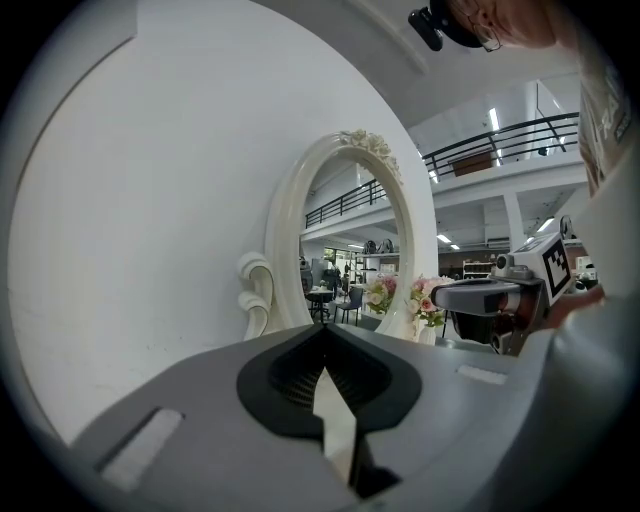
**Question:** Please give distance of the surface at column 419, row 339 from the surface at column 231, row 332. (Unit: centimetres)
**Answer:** ~60.2 centimetres

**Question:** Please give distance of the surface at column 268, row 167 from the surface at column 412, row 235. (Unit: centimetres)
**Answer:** ~51.4 centimetres

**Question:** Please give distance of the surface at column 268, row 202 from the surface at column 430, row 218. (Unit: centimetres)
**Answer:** ~99.2 centimetres

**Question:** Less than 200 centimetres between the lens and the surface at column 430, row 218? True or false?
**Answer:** true

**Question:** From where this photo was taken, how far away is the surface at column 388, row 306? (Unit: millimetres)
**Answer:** ~513 millimetres

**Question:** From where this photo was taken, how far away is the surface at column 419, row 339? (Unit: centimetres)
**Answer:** ~46.2 centimetres

